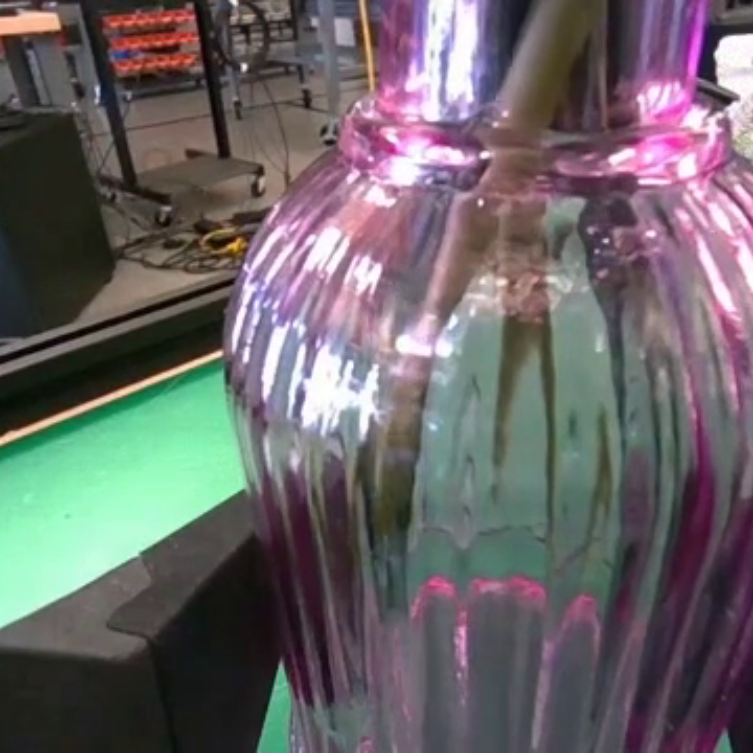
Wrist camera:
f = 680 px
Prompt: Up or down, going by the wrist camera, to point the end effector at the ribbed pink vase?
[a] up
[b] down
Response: a

